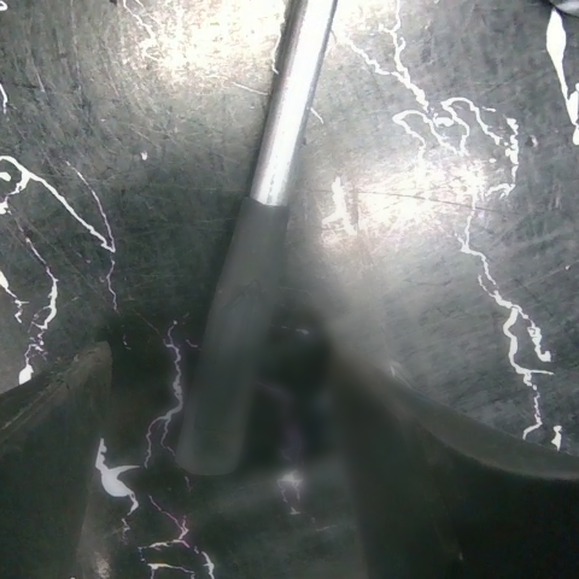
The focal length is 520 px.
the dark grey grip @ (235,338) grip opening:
1.6 centimeters
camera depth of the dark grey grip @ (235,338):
13.7 centimeters
